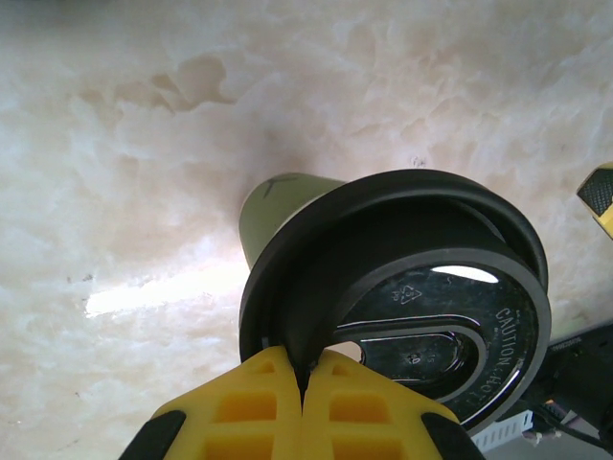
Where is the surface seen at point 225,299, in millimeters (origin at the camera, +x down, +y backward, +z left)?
(45, -255, 50)

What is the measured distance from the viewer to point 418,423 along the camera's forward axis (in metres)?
0.061

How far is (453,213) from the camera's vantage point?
3.56 inches

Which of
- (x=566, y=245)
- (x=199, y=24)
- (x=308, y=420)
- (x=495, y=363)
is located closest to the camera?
(x=308, y=420)

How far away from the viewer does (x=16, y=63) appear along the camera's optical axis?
7.04 inches

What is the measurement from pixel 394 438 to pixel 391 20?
0.246 m

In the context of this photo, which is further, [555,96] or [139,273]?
[555,96]

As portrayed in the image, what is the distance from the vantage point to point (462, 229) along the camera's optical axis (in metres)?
0.085

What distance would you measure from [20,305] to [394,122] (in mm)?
256

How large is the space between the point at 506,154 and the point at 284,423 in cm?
30.8

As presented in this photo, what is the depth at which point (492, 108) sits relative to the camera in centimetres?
28.3

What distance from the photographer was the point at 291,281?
89 millimetres

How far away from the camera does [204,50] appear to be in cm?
20.5

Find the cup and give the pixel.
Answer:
[283,201]

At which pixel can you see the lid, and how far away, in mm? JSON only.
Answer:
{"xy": [421, 307], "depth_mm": 89}

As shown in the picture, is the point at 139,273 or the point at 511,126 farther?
the point at 511,126

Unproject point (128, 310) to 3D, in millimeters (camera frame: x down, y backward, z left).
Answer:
(49, -234, 107)

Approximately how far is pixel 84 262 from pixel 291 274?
177 millimetres

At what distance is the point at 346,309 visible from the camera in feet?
0.256
